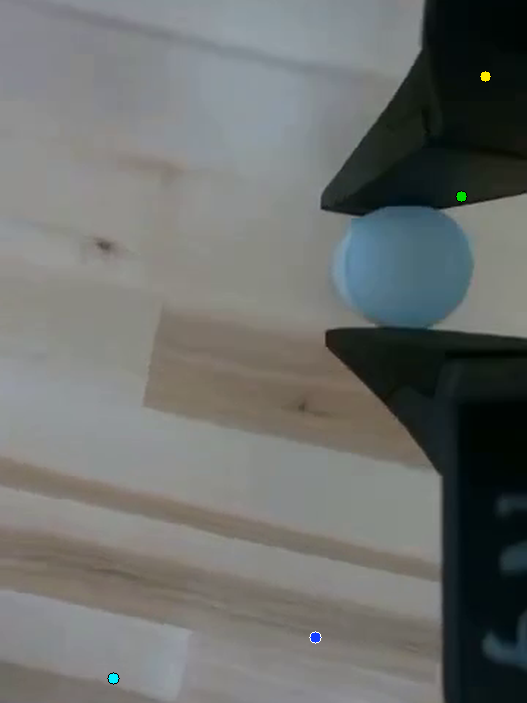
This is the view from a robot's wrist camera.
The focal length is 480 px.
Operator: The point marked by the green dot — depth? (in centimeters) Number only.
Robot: 7.4
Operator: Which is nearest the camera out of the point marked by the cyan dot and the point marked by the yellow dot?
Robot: point marked by the yellow dot
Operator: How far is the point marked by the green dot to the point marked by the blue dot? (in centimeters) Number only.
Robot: 18.7
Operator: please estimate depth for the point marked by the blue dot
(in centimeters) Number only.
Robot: 19.7
